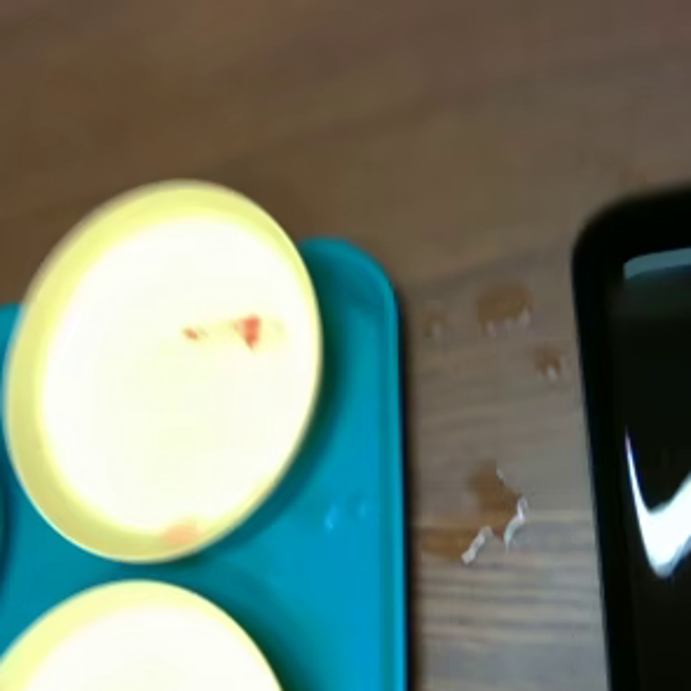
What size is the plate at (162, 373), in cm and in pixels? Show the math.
Real size ≈ 18.4 cm
Edges: (102, 553), (224, 188)
Apparent size = sqrt((224 - 102)^2 + (553 - 188)^2) = 385 px
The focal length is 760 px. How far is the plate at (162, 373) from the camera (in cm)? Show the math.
Distance = focal length * real size / apparent size = 760 * 18.4 / 385 = 36.3 cm
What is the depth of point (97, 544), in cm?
36.5
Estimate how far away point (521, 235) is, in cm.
34.2
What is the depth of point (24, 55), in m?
0.532
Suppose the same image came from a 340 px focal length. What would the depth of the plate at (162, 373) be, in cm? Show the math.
Distance = focal length * real size / apparent size = 340 * 18.4 / 385 = 16.2 cm
